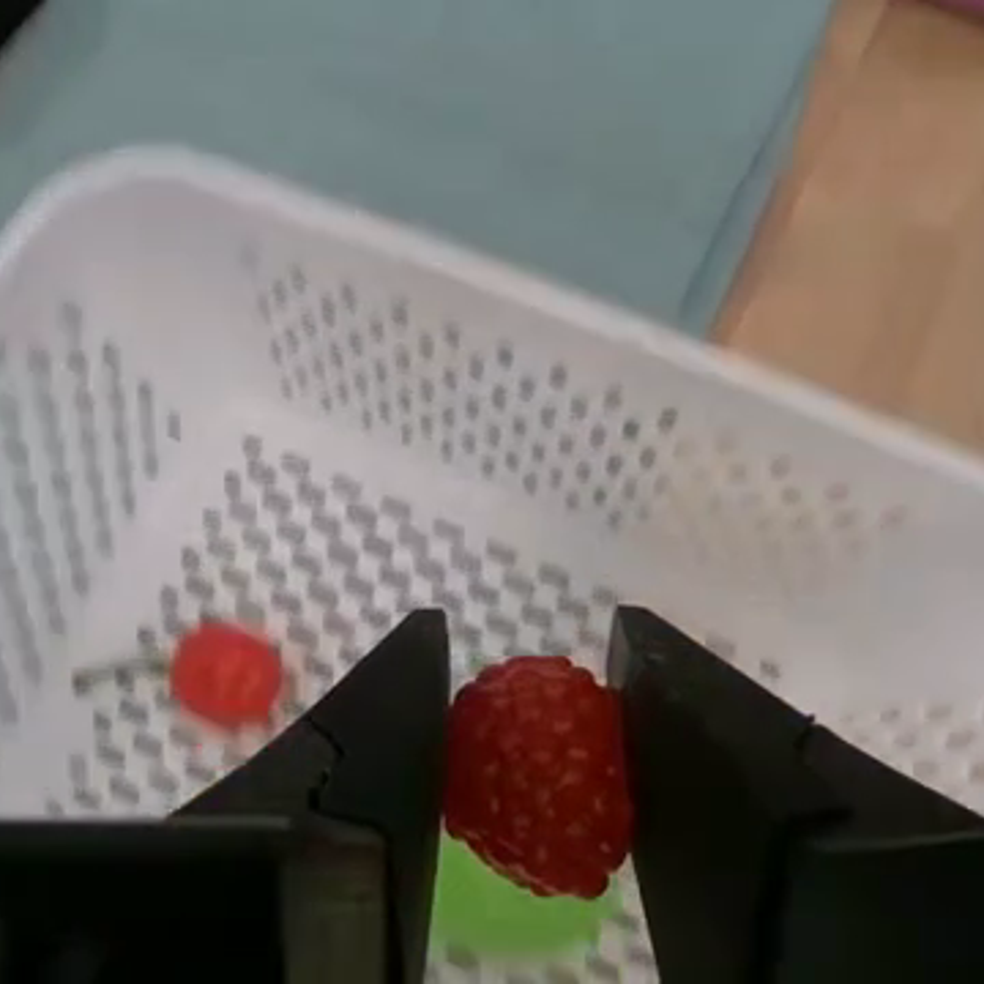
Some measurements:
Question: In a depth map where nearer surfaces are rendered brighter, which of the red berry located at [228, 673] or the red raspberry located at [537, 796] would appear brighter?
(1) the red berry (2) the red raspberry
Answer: (2)

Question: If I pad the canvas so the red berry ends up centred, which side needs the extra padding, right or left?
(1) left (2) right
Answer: (1)

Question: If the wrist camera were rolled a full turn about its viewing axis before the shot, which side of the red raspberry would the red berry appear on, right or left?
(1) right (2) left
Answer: (2)

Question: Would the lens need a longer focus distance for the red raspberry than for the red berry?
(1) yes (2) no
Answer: (2)

